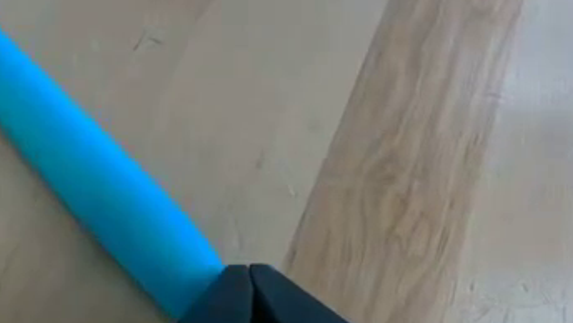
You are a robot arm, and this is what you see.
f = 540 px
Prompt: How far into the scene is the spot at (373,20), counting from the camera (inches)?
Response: approximately 6 inches

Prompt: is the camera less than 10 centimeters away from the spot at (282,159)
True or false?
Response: false

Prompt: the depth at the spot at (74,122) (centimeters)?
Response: approximately 10 centimeters

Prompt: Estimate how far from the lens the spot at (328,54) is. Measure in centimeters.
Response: approximately 15 centimeters

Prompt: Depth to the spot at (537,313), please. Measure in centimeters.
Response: approximately 16 centimeters

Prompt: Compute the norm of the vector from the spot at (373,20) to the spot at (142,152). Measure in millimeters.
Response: approximately 80 millimeters

